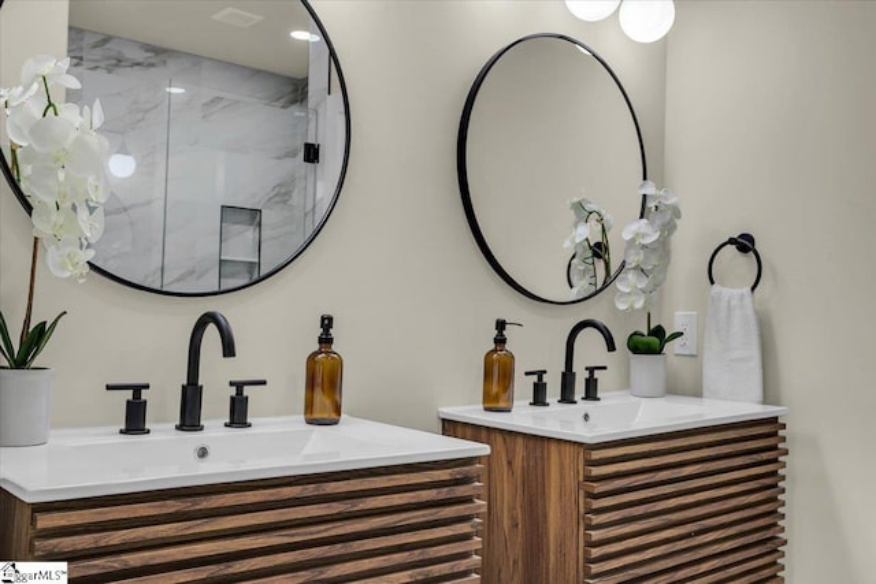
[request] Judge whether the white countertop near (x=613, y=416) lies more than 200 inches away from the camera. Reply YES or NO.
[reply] NO
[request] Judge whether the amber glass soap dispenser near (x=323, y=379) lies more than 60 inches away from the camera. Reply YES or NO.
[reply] YES
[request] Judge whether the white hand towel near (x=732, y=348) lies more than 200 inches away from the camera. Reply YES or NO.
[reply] NO
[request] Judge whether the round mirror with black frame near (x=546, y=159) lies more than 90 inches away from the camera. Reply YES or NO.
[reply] YES
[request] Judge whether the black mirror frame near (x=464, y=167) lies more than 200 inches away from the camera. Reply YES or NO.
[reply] NO
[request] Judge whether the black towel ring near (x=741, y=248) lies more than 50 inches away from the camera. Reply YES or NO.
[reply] YES
